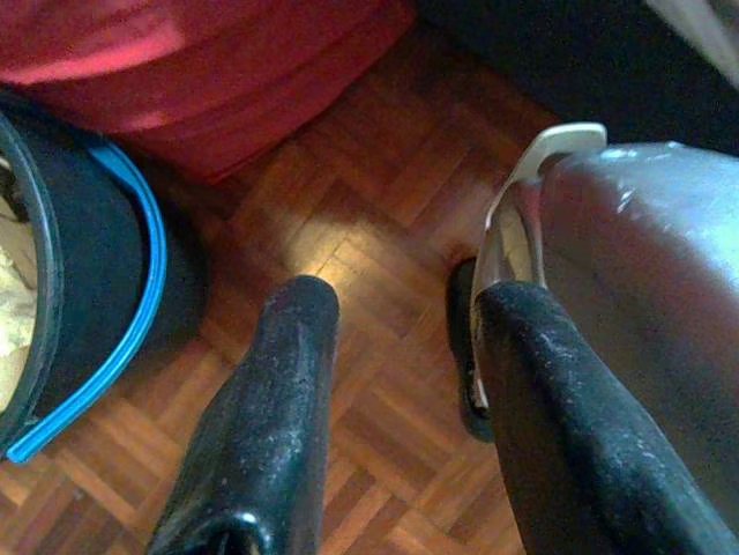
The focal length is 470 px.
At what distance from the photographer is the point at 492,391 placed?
0.093 m

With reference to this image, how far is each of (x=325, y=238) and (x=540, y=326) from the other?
1.595 feet

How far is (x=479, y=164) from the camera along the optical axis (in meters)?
0.531

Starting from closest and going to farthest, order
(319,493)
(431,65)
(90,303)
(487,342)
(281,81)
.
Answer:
(319,493) < (487,342) < (90,303) < (281,81) < (431,65)

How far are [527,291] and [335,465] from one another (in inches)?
20.54

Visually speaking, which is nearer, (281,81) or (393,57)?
(281,81)

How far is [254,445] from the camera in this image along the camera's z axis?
0.056m

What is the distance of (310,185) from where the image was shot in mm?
552

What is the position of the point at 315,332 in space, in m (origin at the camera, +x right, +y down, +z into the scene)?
(-0.009, 0.010, 0.076)

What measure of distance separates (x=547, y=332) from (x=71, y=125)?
0.406m

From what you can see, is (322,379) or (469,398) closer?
(322,379)

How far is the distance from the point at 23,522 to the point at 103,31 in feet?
2.062

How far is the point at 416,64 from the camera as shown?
1.746 ft

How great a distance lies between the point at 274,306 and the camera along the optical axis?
0.274 feet

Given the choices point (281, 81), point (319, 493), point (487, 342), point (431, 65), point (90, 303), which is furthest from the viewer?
point (431, 65)

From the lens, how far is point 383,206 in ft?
1.789

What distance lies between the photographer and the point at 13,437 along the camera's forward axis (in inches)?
10.69

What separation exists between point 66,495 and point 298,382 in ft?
2.308

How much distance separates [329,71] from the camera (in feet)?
1.561

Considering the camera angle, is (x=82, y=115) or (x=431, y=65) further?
(x=431, y=65)

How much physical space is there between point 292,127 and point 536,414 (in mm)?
501

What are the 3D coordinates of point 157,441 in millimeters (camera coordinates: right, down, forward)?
(-267, 210, 577)

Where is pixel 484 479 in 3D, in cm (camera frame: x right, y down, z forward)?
(13.2, 24.1, 54.0)
